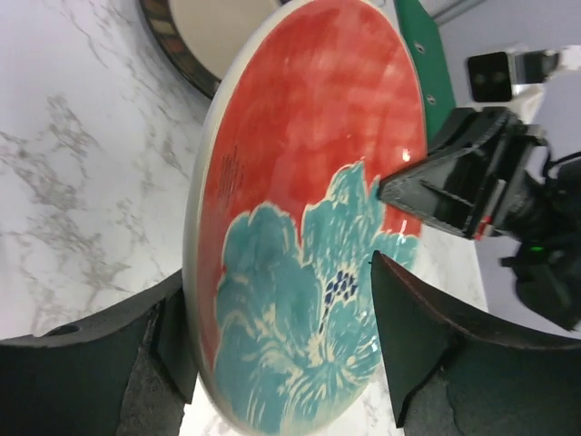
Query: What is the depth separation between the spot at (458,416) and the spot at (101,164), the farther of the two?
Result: How much farther the spot at (101,164) is than the spot at (458,416) from the camera: 221 mm.
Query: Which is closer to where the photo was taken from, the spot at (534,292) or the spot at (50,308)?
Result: Between the spot at (534,292) and the spot at (50,308), the one closer to the camera is the spot at (50,308).
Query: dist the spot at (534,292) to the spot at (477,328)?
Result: A string stretched from the spot at (534,292) to the spot at (477,328) would measure 306 mm.
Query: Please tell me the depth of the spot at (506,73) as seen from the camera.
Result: The spot at (506,73) has a depth from the camera of 276 mm.
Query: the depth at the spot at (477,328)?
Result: The estimated depth of the spot at (477,328) from the camera is 74 mm.
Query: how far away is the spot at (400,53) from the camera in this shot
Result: The distance between the lens and the spot at (400,53) is 201 mm.
